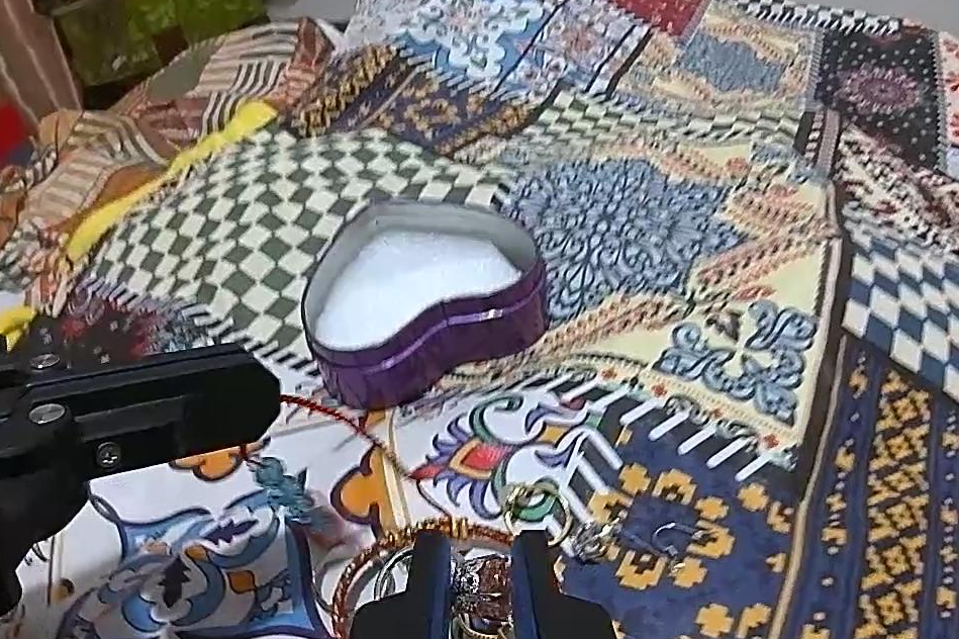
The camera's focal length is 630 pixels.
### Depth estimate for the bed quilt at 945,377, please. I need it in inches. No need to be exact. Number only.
8

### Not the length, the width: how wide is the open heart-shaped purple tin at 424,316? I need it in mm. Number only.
101

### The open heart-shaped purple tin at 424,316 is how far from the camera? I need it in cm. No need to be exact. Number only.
23

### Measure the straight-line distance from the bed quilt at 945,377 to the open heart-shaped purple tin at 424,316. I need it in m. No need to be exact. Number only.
0.22

